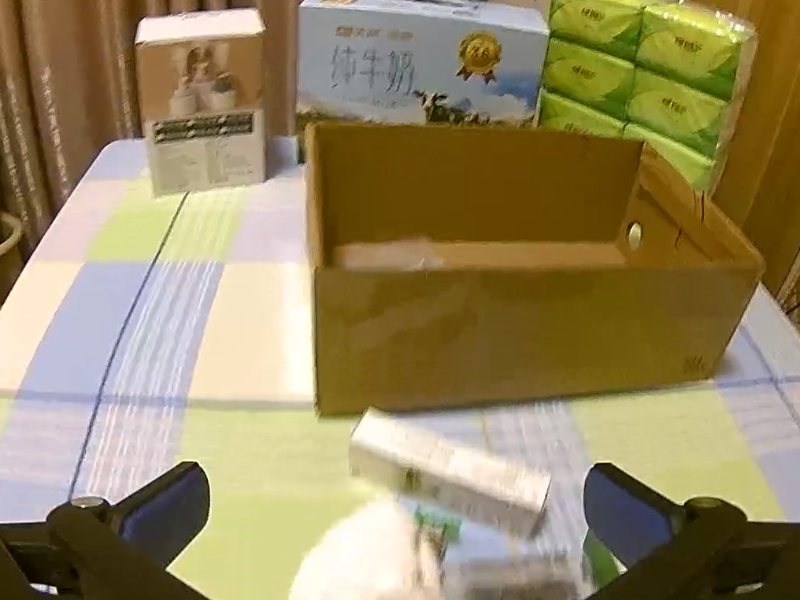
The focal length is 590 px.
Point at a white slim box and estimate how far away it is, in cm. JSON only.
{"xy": [453, 472], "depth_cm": 34.3}
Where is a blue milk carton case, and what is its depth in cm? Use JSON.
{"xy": [421, 57], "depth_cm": 59.0}
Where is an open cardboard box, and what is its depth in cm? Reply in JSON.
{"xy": [524, 336], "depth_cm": 38.4}
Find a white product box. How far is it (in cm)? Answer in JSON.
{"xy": [201, 101], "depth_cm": 55.7}
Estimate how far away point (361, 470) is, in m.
0.370
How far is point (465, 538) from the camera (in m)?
0.348
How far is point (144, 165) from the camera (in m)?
0.669
